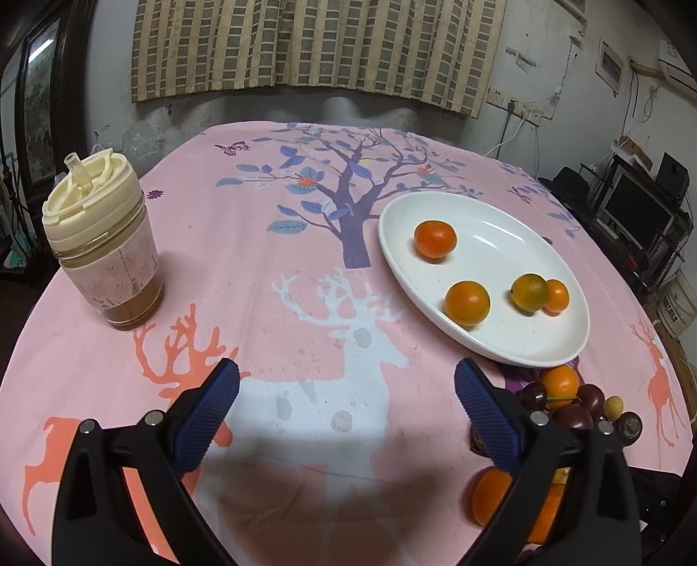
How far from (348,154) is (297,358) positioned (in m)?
0.40

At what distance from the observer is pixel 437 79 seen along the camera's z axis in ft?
2.35

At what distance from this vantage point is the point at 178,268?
21.3cm

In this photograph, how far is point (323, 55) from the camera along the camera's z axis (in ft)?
2.21

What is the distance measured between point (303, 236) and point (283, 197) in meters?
0.09

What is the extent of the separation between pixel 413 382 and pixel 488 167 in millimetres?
649

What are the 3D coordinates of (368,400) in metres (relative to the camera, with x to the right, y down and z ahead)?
(0.013, 0.075, 0.162)

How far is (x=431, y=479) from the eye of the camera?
0.13m

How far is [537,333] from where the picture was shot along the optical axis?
8.49 inches

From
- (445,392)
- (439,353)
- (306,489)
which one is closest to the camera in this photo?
(306,489)

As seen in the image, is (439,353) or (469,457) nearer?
(469,457)

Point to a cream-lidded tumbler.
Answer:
(102,244)

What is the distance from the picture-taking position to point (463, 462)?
135 millimetres

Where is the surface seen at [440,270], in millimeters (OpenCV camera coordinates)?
(91, -12, 258)

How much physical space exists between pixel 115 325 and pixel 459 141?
129.2 cm

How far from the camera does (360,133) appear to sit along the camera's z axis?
577 millimetres

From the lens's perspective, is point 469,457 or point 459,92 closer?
point 469,457

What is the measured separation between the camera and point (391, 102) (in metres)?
0.91
